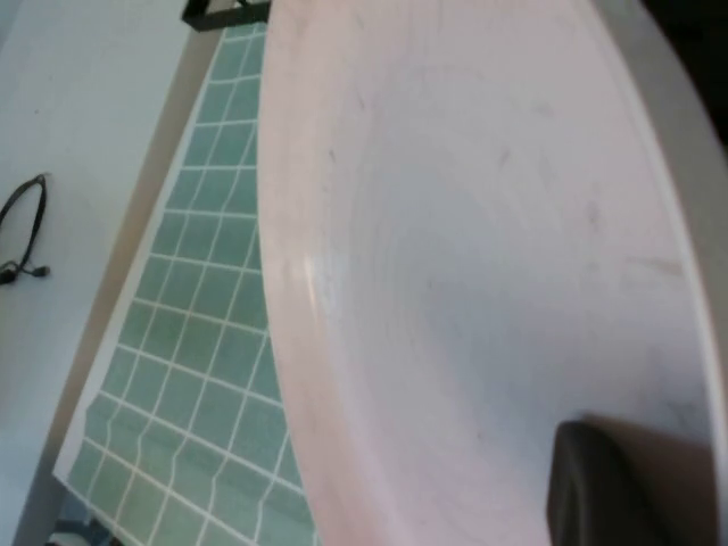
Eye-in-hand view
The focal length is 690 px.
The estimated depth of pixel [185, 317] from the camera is 50.6 cm.
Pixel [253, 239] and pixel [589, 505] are 40.8 cm apart.
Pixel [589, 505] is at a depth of 8.5 cm.
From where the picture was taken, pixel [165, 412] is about 48.8 cm away.
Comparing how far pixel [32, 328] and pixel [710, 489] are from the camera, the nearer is pixel [710, 489].
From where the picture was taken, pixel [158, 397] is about 49.9 cm away.
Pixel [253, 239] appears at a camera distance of 47.7 cm.
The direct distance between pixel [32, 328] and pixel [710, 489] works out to 68.3 cm.
